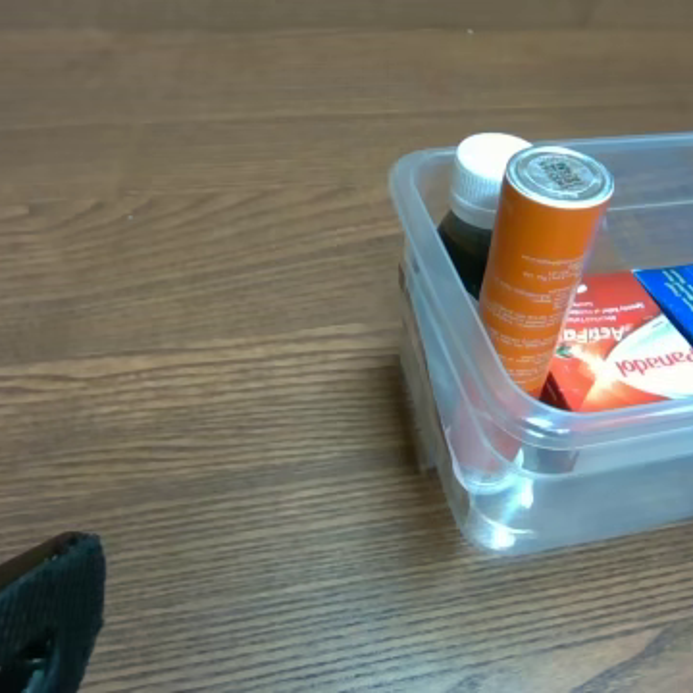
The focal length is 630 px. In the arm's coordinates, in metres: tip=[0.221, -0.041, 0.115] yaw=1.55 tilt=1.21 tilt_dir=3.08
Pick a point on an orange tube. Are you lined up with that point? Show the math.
Orange tube: at (532, 260)
Where the gripper would land, going straight down: below the picture
Gap right in the picture ≈ 0.036 m
Gap up in the picture ≈ 0.090 m
Picture right, in the arm's axes = (cos(yaw), sin(yaw)) = (cos(1.55), sin(1.55)) = (0.021, 1.000)
Picture up, in the arm's axes = (-sin(yaw), cos(yaw)) = (-1.000, 0.021)
Move = gap right × picture right + gap up × picture up = 0.036 × (0.021, 1.000) + 0.090 × (-1.000, 0.021) = (-0.089, 0.038) m
Target = tip + move = (0.221, -0.041) + (-0.089, 0.038) = (0.132, -0.003) m
Length of the move = √((-0.089)² + 0.038²) = 0.097 m
Lined up (within 0.02 m)? 0.097 ≥ 0.02, so no
